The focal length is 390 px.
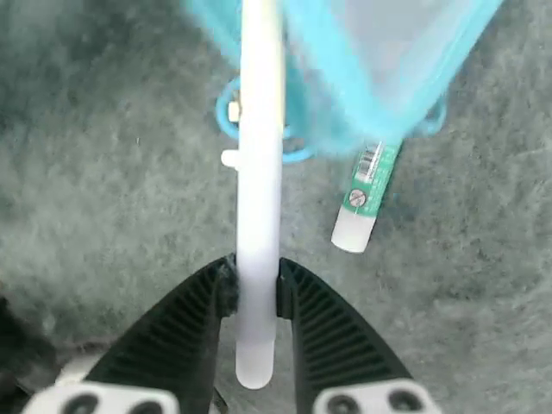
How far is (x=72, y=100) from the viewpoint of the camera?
19.5cm

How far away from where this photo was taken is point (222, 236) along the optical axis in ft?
0.728

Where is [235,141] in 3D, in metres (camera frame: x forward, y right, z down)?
(0.206, -0.026, -0.035)

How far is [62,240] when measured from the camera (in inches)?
8.55

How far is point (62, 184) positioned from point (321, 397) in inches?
7.38

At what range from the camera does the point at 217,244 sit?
22.3 cm

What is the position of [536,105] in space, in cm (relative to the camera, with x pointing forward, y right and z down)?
(21.2, 13.7, -5.5)

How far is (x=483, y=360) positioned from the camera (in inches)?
10.26

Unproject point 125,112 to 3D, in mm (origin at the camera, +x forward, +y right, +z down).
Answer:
(198, -81, -48)

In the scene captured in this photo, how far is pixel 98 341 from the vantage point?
0.238 meters

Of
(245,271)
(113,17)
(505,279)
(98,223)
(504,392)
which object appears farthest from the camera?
(504,392)

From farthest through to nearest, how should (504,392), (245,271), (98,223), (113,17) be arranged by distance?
(504,392) → (98,223) → (113,17) → (245,271)

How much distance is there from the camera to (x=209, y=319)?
100 millimetres

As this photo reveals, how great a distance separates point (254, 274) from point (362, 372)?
0.162 feet

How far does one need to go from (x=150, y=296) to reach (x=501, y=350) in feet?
0.753

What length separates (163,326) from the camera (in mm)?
94

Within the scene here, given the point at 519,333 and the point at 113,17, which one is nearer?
the point at 113,17

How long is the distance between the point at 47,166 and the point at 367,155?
16.8 cm

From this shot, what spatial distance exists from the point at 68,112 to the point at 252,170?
134 mm

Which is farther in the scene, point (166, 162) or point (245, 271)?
point (166, 162)

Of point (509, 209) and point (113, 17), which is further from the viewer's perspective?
point (509, 209)

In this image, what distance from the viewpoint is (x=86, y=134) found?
20.1 cm

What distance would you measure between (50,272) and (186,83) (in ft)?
0.436
